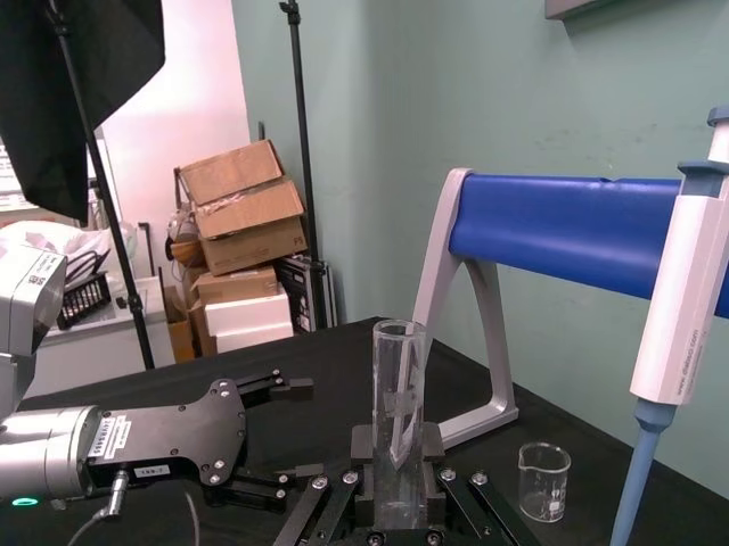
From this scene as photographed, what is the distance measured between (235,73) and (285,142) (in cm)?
73.4

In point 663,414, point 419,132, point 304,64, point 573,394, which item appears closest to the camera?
point 663,414

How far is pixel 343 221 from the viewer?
1609mm

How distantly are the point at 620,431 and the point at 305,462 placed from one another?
585mm

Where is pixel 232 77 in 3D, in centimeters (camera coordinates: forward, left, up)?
(244.6, 74.7, 111.2)

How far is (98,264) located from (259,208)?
0.686 m

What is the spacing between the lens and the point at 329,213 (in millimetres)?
1702

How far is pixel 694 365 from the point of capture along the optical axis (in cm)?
21.6

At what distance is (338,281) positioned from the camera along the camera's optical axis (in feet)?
5.738

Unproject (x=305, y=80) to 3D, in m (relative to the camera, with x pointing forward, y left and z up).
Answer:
(1.663, 0.235, 0.746)

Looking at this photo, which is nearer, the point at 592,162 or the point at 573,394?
the point at 592,162

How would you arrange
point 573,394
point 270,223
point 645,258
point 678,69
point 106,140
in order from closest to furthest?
point 645,258 → point 678,69 → point 573,394 → point 270,223 → point 106,140

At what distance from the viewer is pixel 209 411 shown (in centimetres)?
31.7

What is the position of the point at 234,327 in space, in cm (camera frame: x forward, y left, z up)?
(169.7, 51.1, -17.8)

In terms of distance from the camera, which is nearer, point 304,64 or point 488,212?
point 488,212

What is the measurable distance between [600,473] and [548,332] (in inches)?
18.58

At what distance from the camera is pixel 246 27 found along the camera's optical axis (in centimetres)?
221.3

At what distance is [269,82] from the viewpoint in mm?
2078

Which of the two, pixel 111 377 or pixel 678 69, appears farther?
pixel 111 377

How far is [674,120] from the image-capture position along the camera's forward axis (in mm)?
599

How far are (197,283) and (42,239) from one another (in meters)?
0.552

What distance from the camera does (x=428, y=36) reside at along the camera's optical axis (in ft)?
3.311

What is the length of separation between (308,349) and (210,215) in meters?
1.140
